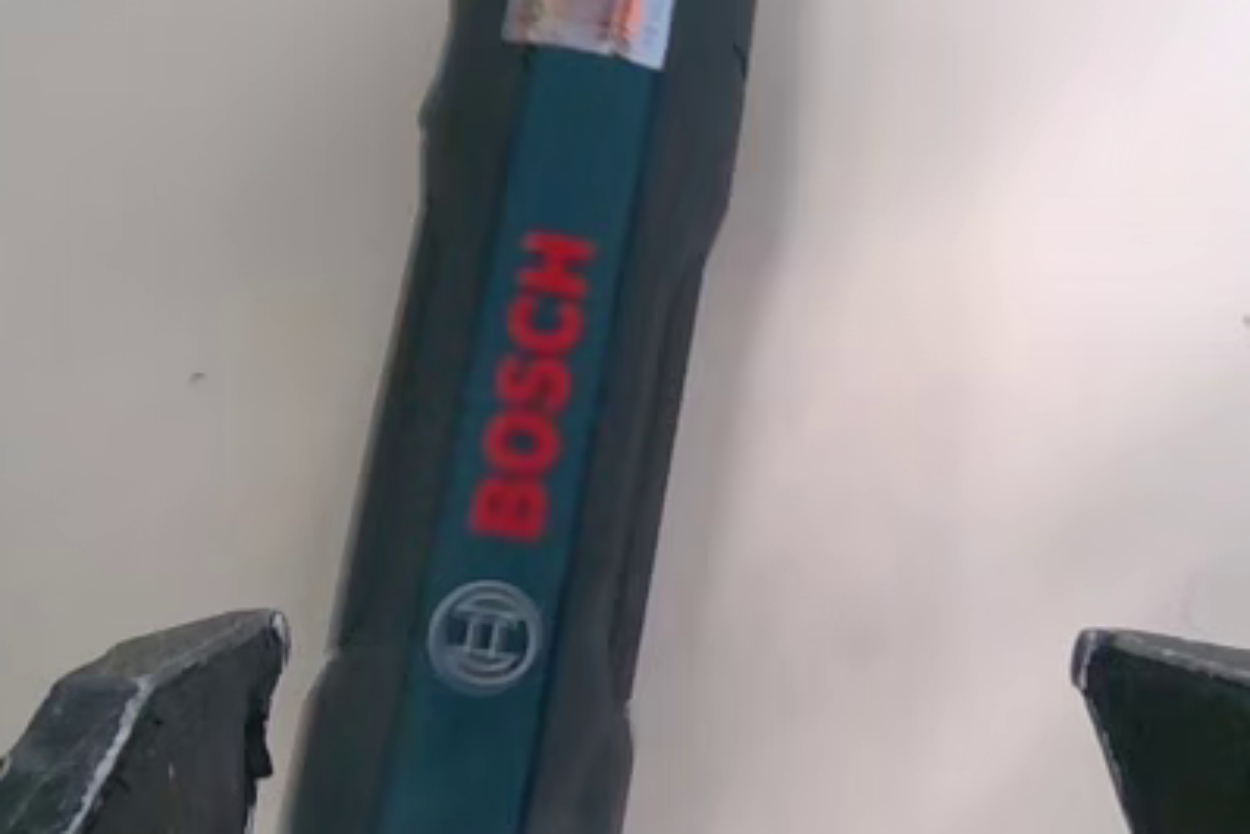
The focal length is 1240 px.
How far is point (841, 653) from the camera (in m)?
0.159
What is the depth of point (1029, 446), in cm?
16.1
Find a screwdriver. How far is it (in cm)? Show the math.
Location: (465, 757)
Opposite edges: (370, 446), (661, 495)
Apparent size = sqrt((661 - 370)^2 + (495 - 446)^2) = 295 px
Real size: about 3.3 cm
Distance from the camera = focal length * real size / apparent size = 1240 * 3.3 / 295 = 13.9 cm
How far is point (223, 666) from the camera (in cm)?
8.9
